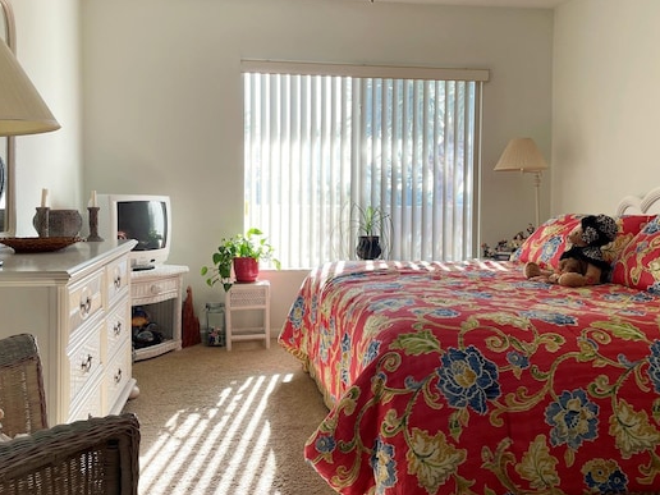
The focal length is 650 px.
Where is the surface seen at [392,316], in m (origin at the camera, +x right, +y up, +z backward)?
(0.20, -0.22, -2.11)

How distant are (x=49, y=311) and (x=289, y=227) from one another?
10.1 feet

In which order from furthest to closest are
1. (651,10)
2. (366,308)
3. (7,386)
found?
(651,10) → (366,308) → (7,386)

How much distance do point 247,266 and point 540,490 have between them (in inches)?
122

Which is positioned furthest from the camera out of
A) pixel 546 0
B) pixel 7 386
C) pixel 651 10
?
pixel 546 0

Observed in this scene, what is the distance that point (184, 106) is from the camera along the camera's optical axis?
4750 millimetres

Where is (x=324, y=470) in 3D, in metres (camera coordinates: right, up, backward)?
(-0.02, -0.62, -1.83)

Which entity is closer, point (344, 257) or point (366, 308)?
point (366, 308)

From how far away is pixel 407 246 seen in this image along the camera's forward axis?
201 inches

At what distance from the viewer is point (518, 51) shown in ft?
16.8

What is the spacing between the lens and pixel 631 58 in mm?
4188

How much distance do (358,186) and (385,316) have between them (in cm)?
296

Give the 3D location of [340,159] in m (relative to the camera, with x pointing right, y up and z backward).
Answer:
(0.08, 0.68, -4.99)

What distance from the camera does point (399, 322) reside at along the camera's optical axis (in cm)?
199

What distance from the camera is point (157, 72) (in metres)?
4.70

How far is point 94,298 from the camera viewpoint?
8.07ft

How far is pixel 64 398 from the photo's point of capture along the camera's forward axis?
203cm

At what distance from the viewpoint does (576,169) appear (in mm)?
4870

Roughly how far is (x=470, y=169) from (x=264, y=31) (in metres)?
1.92

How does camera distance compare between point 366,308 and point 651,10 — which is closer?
point 366,308

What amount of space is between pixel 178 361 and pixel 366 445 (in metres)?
2.67

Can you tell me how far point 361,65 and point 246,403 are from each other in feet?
8.96
